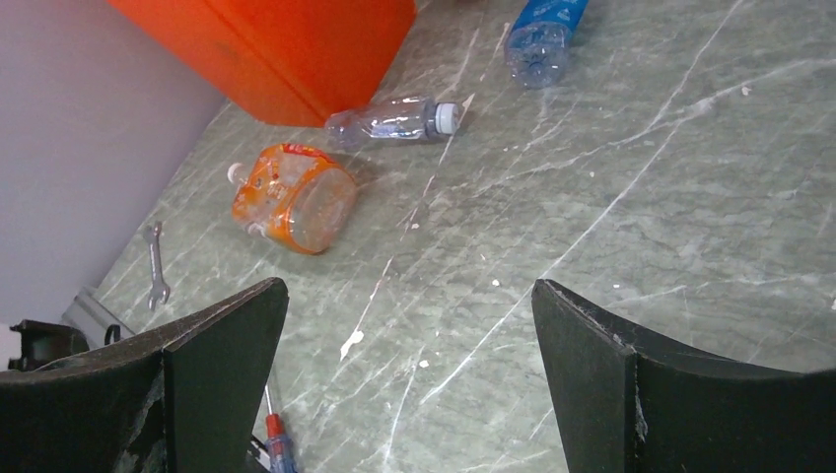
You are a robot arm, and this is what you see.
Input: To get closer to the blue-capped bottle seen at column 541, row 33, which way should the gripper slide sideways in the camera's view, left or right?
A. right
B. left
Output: A. right
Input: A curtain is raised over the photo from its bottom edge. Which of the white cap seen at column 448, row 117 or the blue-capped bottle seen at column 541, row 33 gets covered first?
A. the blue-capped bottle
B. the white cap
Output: B. the white cap
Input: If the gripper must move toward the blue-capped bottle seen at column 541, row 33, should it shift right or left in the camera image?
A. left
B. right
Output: B. right
